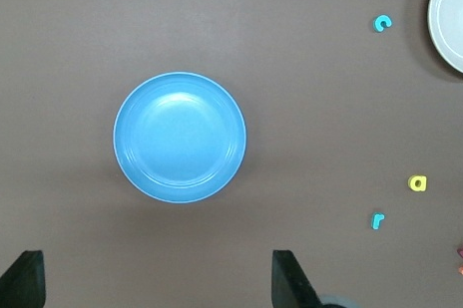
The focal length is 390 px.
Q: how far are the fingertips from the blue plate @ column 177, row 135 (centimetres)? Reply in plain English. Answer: The fingertips are 43.2 centimeters from the blue plate @ column 177, row 135.
